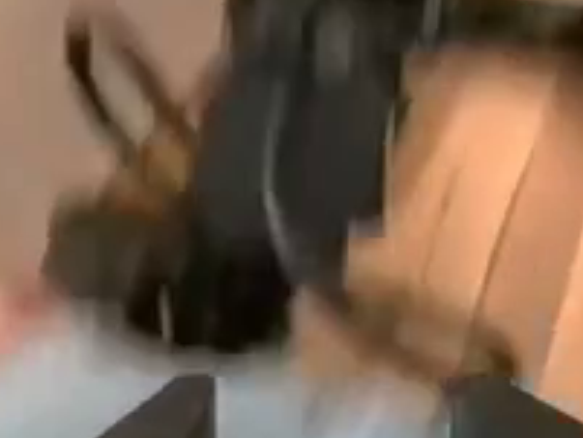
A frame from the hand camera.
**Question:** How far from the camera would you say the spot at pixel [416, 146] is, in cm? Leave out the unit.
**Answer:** 60.2

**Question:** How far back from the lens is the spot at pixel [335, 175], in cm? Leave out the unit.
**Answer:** 29.7

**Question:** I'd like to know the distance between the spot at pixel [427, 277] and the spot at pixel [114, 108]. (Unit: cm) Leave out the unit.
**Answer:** 19.6

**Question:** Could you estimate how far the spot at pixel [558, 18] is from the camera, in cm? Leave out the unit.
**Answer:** 68.1

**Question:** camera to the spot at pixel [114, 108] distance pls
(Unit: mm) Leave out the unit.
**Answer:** 519

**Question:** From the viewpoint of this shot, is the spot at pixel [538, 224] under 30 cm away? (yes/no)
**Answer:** No.

